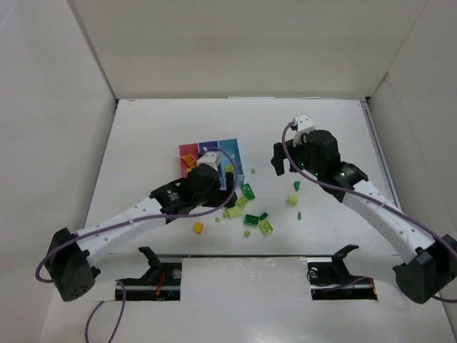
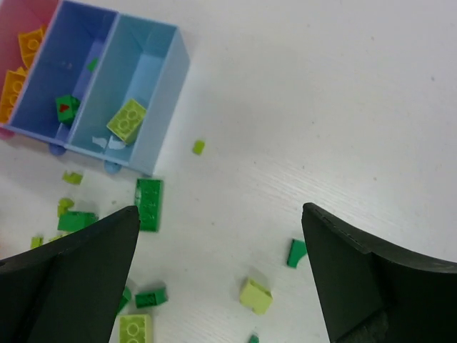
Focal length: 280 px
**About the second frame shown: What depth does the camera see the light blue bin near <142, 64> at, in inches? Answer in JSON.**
{"value_in": 15.1}

